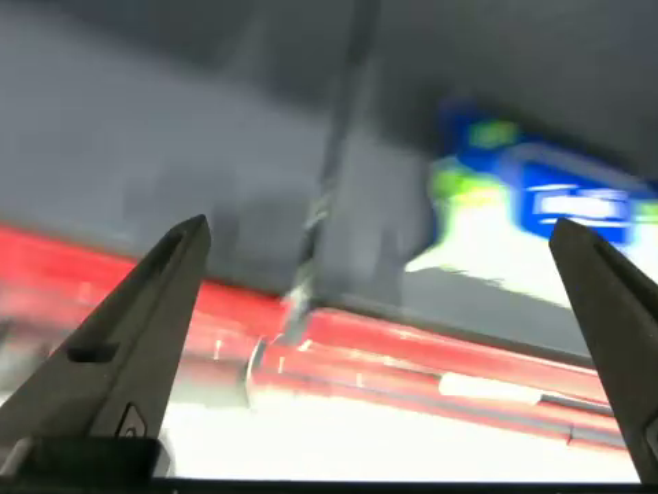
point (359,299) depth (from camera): 30.7 cm
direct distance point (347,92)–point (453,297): 17.8 cm
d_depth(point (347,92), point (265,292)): 6.0 cm
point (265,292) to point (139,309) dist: 20.6 cm
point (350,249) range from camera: 31.5 cm
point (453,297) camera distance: 32.3 cm
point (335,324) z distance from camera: 29.9 cm
